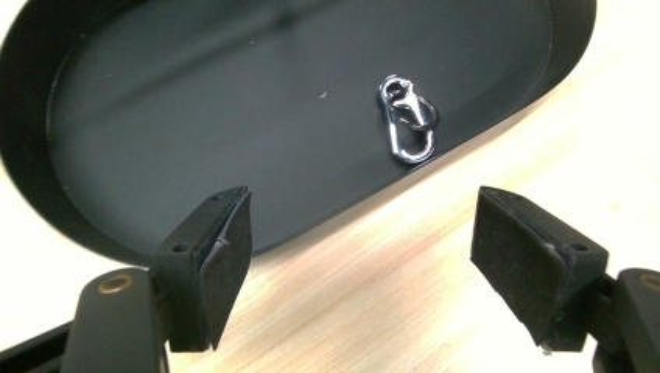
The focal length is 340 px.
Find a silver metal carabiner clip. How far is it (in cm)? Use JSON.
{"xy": [408, 109], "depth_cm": 18.4}
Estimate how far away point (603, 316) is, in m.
0.066
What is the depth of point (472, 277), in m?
0.175
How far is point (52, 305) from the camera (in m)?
0.149
